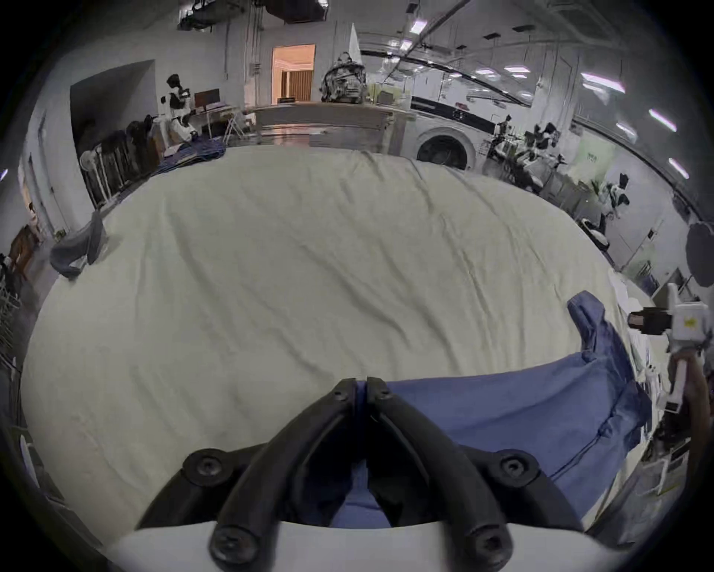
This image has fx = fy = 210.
### How far is it from the spot at pixel column 488, row 121 over to the spot at pixel column 261, row 235 (inches)?
58.0

### does the spot at pixel column 228, row 164 sit closer to the lens than the spot at pixel column 502, row 273 does
Write 1 for yes and 0 for no.
0

### By how much does the camera's distance to the spot at pixel column 354, row 142 exceed its distance to the spot at pixel column 257, row 253 (inches)?
33.7

### Distance to the spot at pixel column 488, row 121 exceeds distance to the spot at pixel column 261, row 235 by how much (inches)?
23.1

### Let me check the distance from the spot at pixel column 502, row 273 to the spot at pixel column 398, row 287. Report lengths in inches.
8.2

